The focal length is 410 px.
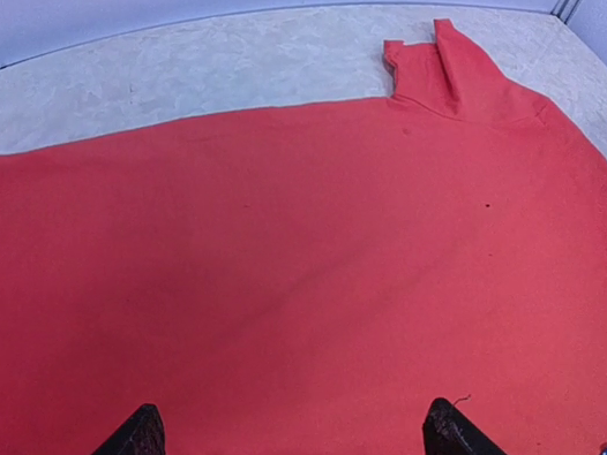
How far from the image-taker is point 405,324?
9.62 inches

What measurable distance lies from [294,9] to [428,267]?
12.45 inches

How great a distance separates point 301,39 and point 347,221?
213 mm

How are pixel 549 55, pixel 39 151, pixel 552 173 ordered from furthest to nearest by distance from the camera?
pixel 549 55 > pixel 552 173 > pixel 39 151

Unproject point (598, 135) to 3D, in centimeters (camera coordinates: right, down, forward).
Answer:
(36.3, -11.1, 40.1)

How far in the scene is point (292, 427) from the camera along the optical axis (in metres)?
0.204

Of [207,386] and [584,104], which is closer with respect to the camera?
[207,386]

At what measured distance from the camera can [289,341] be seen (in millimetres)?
228

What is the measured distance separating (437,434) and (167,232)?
209 mm

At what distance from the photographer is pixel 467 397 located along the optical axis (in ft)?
0.739

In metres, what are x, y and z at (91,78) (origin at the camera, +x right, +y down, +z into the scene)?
(-0.189, -0.133, 0.315)

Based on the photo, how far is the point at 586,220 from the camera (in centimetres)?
31.5

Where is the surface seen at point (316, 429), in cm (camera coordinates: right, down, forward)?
(0.8, 11.1, 20.5)

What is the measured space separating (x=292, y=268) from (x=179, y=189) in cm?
9.5

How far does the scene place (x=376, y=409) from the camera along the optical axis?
0.215 m

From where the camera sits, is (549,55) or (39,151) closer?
(39,151)

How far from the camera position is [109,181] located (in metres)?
0.264

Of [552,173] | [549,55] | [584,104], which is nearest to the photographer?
[552,173]

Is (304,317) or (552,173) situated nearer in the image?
(304,317)

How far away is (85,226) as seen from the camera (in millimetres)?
244

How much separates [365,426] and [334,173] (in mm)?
174

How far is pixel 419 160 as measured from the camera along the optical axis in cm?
31.4

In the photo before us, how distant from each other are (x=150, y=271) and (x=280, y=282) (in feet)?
0.264
